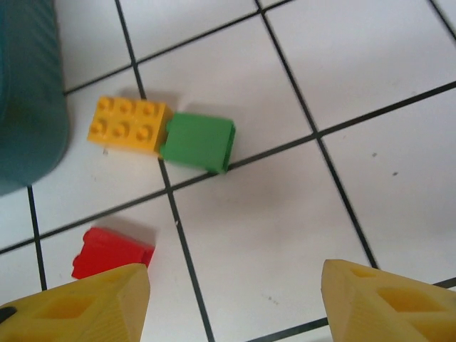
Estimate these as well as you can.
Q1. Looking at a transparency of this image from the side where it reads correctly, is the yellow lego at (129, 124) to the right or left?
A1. Left.

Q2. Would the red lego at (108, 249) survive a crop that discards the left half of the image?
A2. No.

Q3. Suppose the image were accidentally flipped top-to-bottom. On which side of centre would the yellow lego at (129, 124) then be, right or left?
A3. Left.

